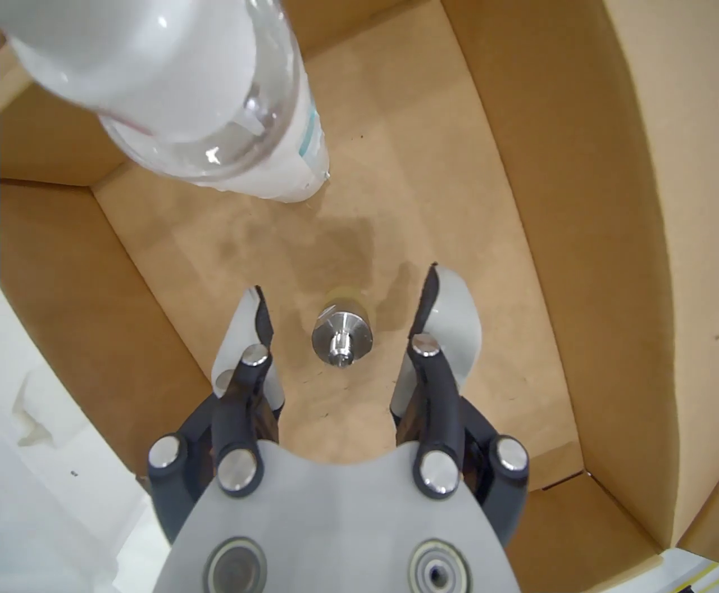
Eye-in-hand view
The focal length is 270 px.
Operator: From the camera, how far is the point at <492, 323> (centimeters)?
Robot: 15 centimeters.
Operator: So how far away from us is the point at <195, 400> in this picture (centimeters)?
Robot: 15 centimeters.
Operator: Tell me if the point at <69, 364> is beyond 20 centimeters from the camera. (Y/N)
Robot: N.
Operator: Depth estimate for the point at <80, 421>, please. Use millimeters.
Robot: 182 millimeters.
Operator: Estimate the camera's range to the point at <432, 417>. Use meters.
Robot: 0.07 meters.
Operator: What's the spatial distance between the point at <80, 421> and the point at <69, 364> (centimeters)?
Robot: 14 centimeters.
